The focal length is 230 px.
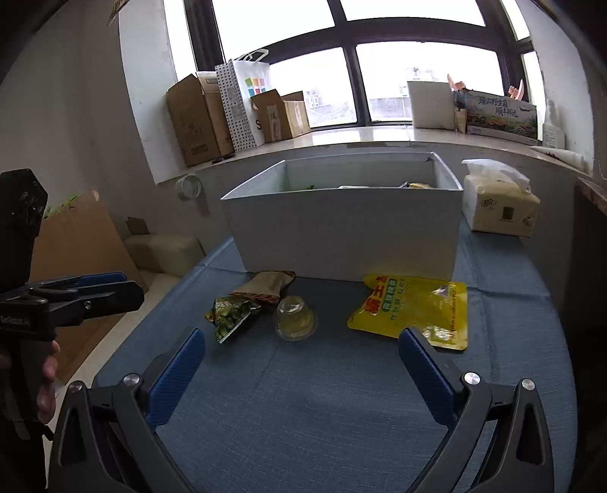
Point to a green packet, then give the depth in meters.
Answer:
[231,317], 0.238 meters

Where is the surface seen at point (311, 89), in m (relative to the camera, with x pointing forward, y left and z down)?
(0.867, -0.059, -0.808)

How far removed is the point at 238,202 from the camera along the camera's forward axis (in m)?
0.277

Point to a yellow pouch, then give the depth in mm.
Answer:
(414, 307), 215 mm

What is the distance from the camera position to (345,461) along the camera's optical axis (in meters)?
0.123

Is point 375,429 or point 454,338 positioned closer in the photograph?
point 375,429

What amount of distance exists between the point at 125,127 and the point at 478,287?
122.7 cm

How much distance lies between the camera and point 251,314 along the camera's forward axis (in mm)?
257

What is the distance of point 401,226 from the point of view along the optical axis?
21.9 cm

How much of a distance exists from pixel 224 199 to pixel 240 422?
0.255m

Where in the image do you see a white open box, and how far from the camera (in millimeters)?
(342, 231), 250 millimeters

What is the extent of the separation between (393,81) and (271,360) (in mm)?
1087

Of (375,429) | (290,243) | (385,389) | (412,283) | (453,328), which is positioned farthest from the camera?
(290,243)

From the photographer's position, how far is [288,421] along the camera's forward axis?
0.160 m

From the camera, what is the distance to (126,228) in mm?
1129

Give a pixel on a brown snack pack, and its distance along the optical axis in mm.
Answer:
(266, 285), 272 mm

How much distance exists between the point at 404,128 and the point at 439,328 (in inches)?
28.81

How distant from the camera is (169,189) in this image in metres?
0.773

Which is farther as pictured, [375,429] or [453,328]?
[453,328]

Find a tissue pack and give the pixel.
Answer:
(497, 201)

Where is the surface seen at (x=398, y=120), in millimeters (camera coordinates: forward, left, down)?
(812, -432, -622)

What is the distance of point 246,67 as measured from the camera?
685 millimetres

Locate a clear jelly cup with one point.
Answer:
[296,319]
